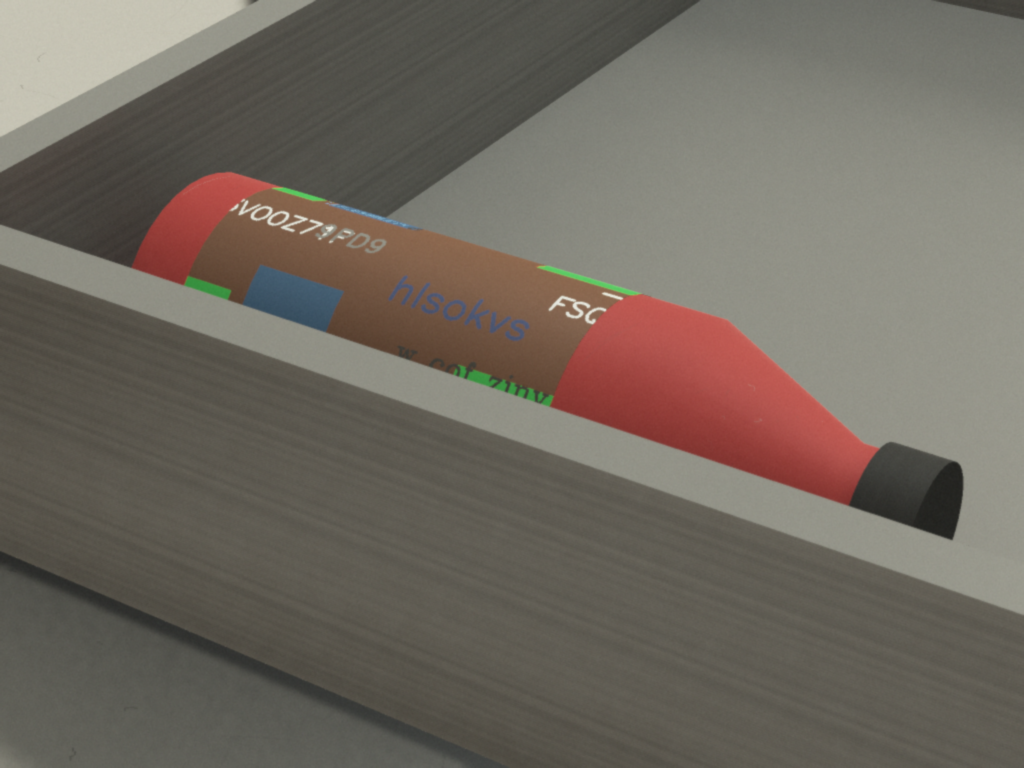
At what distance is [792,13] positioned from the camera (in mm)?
715

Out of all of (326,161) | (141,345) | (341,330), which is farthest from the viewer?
(326,161)

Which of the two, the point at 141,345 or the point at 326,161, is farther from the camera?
the point at 326,161

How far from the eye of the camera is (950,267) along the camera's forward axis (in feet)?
1.867

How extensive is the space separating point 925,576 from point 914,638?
1.2 centimetres

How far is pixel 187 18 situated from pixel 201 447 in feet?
1.125

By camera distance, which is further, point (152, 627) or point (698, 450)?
point (152, 627)

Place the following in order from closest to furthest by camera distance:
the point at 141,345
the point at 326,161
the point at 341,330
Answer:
the point at 141,345 → the point at 341,330 → the point at 326,161

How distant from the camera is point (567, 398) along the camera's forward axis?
42.7 centimetres

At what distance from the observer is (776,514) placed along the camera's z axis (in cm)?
35.2

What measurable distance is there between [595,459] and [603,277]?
204 mm

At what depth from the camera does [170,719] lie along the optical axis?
42.8 cm

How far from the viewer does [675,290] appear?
1.838 feet

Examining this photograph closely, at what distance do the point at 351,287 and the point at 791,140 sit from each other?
22.0cm

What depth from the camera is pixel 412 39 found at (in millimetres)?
582

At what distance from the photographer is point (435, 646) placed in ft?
1.338

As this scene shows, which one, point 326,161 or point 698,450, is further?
point 326,161

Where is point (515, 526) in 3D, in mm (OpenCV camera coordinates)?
(1, 25, 381)

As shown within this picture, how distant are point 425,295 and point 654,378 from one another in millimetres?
55

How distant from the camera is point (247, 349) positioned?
398 mm

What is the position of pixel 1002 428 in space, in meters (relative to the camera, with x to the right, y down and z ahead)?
(0.114, 0.010, 0.504)

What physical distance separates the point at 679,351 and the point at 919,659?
10.0 centimetres

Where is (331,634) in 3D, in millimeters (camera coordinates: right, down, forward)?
(-35, 49, 423)
